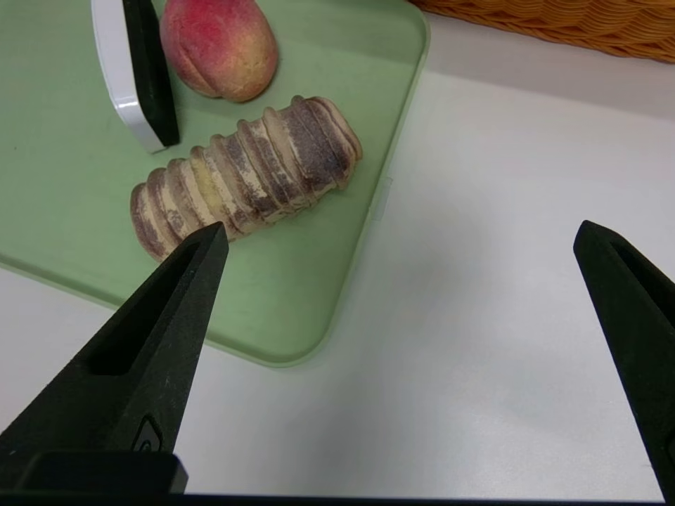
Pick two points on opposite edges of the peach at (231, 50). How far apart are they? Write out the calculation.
Real size ~ 7.2 cm
Edges: (164, 50), (277, 50)
Size in the image = 277 - 164 = 113 px
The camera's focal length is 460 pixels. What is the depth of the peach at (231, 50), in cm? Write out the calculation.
Depth = focal length * real size / size in the image = 460 * 7.2 / 113 = 29.3 cm
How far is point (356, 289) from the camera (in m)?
0.292
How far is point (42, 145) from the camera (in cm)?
35.0
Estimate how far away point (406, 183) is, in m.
0.304
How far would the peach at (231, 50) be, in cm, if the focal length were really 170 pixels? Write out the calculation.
Depth = focal length * real size / size in the image = 170 * 7.2 / 113 = 10.8 cm
